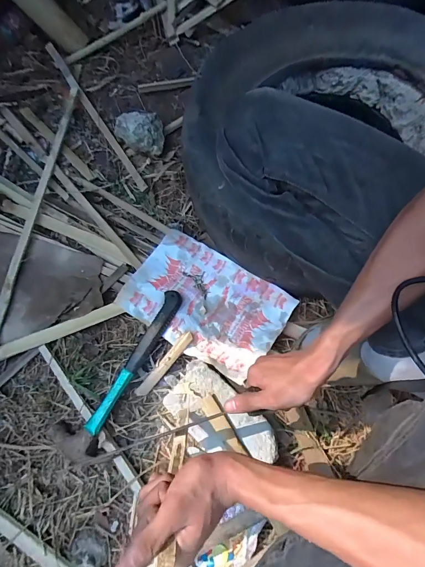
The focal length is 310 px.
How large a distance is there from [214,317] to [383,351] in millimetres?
299

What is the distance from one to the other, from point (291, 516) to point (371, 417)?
1.073 ft

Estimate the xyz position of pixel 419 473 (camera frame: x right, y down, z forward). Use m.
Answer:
(0.202, 0.185, 0.307)

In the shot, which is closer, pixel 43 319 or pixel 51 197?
pixel 43 319

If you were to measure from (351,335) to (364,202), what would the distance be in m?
0.150

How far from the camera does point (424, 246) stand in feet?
0.974

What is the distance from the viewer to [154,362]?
593 millimetres

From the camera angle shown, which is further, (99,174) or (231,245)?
(99,174)

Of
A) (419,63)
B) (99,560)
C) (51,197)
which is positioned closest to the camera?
(99,560)

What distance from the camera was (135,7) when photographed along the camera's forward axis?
930 mm

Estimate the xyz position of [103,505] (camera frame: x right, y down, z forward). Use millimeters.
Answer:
(-177, 361, 511)

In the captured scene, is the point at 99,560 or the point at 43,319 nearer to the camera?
the point at 99,560

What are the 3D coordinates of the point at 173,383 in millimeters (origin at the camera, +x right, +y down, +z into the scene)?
(-74, 189, 592)

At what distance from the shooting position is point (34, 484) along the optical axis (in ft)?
1.727

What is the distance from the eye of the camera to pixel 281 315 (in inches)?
23.74

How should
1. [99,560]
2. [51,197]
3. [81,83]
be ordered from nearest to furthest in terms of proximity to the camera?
[99,560]
[51,197]
[81,83]

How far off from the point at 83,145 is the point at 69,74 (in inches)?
8.28

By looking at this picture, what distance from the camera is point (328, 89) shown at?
0.716 meters

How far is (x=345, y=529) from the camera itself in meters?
0.253

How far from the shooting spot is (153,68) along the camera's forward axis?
0.836 m

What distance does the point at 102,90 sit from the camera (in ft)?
2.675

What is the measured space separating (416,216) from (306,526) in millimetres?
292

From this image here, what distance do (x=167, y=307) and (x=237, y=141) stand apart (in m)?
0.336
